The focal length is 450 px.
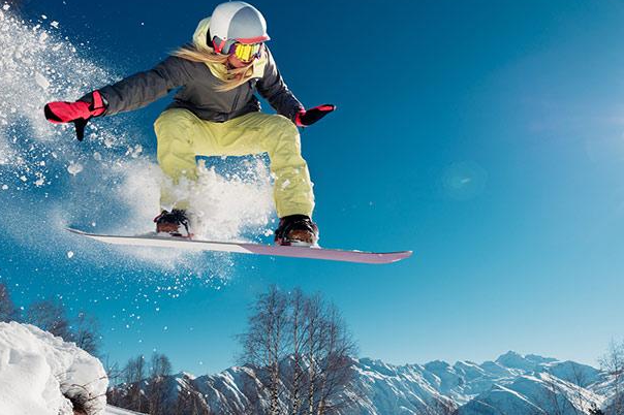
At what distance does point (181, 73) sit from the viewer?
3510 millimetres

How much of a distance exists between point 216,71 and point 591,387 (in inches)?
719

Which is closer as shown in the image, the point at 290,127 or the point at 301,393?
the point at 290,127

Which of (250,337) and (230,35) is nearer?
(230,35)

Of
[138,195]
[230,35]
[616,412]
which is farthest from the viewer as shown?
[616,412]

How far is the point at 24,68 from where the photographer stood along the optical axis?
22.1 feet

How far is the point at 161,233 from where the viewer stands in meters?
3.42

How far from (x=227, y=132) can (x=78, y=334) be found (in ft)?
102

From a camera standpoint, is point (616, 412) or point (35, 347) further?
point (616, 412)

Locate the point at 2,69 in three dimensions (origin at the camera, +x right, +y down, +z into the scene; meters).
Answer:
(-5.58, -2.48, 8.15)

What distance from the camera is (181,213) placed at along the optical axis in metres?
3.44

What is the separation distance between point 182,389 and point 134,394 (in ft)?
9.10

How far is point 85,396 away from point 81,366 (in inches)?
28.2

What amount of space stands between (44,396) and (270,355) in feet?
38.6

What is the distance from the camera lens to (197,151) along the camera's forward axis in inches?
148

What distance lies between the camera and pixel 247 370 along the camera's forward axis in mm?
15192

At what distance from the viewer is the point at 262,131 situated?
366 cm

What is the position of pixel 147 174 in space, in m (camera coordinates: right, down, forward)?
(-1.79, -0.35, 4.89)

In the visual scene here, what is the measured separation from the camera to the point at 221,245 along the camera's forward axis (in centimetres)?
342

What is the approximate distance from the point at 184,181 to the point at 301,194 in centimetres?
94

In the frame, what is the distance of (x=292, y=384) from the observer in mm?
14222

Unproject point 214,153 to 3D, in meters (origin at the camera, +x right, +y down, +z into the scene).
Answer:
(-0.84, -0.46, 3.87)

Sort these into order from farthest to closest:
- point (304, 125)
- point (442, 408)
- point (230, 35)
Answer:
point (442, 408) > point (304, 125) > point (230, 35)
